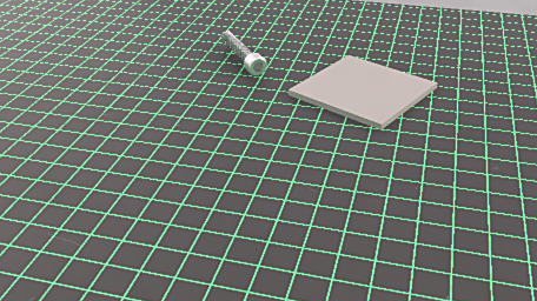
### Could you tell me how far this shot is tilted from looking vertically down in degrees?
Approximately 57°

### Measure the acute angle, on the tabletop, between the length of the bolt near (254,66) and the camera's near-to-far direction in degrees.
Approximately 24°

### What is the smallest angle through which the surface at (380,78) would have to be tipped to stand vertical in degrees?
Approximately 90°

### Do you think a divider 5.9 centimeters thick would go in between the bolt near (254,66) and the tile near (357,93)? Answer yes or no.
No

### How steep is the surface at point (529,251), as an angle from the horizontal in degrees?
Approximately 0°

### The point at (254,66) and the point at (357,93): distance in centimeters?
Approximately 10.1 centimeters

